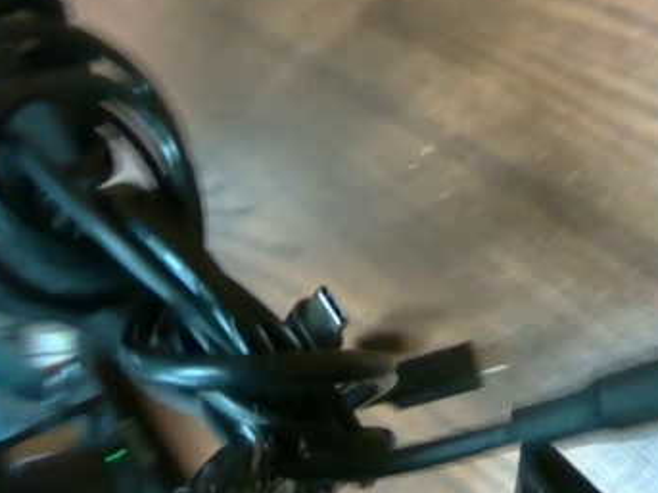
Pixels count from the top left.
Camera distance of the surface at x=651, y=4?
Answer: Looks like 0.165 m.
Determine the distance from the surface at x=94, y=112 to the surface at x=639, y=18.
Answer: ~0.149 m
I'm trying to figure out if the surface at x=309, y=225 or the surface at x=472, y=179 is closer to the camera. Which?
Answer: The closer one is the surface at x=472, y=179.
what is distance between the surface at x=472, y=179 and the surface at x=455, y=355
Answer: My estimate is 0.068 m.
